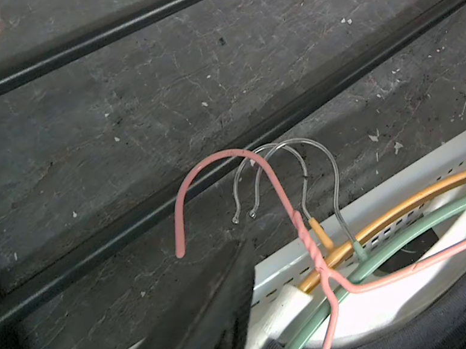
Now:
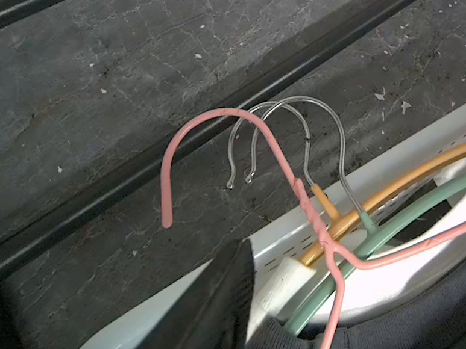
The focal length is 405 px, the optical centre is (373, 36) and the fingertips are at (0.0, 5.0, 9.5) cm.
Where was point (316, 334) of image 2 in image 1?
out of view
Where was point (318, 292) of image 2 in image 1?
[315, 316]
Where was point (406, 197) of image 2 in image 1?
[396, 227]
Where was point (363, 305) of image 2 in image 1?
[357, 332]
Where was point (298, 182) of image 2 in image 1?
[296, 215]
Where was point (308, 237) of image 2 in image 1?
[306, 268]
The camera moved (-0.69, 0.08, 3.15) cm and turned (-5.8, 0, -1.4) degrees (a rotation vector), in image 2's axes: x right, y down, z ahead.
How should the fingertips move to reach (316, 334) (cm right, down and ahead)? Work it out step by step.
In image 1: out of view, so can't triangulate
Estimated depth ≈ 18.2 cm
Right of the camera ≈ -2.6 cm
Down from the camera ≈ 12.6 cm
From the fingertips = (right, down, depth) − fingertips = (-2.6, 12.6, 18.2) − (0.0, 5.0, 9.5) = (-2.6, 7.6, 8.7) cm
If I closed now, would that point be between the fingertips? no
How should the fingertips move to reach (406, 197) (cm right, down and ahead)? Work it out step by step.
In image 1: (396, 227)
Lens distortion: small, but non-square pixels can throw off triangulation
Estimated depth ≈ 21.9 cm
Right of the camera ≈ 1.8 cm
Down from the camera ≈ 8.1 cm
From the fingertips = (right, down, depth) − fingertips = (1.8, 8.1, 21.9) − (0.0, 5.0, 9.5) = (1.8, 3.1, 12.4) cm
If I closed now, would that point be between the fingertips? no
